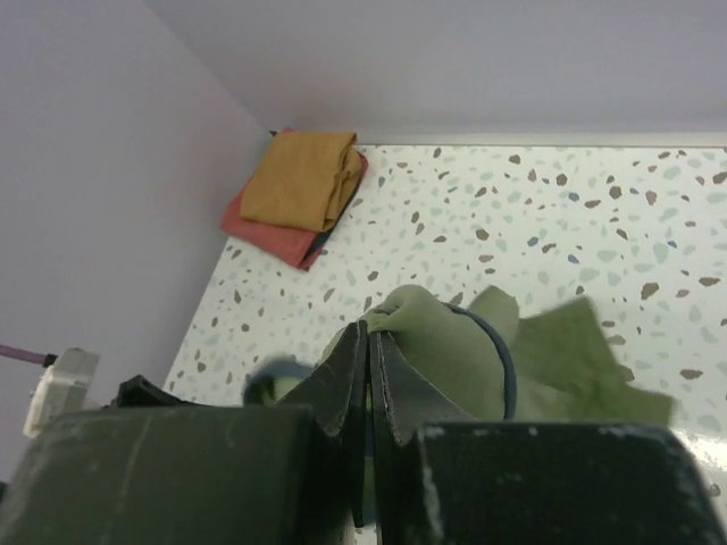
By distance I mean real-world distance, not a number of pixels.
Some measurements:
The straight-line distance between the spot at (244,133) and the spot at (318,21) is 358 millimeters.
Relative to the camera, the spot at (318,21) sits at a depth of 609 millimeters.
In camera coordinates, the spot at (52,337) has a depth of 666 millimeters.
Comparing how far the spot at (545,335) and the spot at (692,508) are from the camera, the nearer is the spot at (692,508).
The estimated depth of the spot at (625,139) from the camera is 594 millimeters.
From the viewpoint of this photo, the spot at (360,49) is 631 millimeters away.
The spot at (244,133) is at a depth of 909 millimeters.
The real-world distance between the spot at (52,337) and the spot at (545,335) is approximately 704 millimeters.
